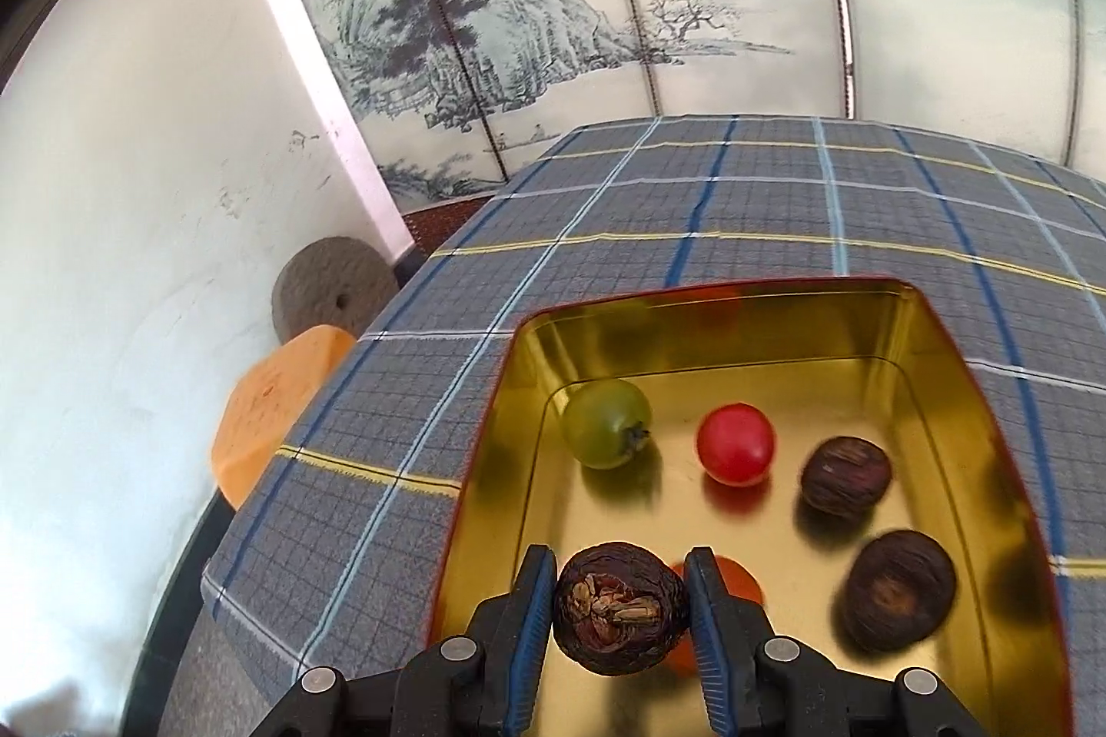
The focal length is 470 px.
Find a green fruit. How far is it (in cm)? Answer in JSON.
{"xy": [606, 423], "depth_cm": 17.8}
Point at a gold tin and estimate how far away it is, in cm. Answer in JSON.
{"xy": [992, 485], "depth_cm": 11.8}
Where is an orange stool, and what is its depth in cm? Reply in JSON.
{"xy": [270, 408], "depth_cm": 60.1}
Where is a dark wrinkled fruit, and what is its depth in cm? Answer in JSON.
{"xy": [619, 608], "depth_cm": 9.5}
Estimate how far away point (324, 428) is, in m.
0.27
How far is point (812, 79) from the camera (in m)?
0.65
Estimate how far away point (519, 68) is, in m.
0.92
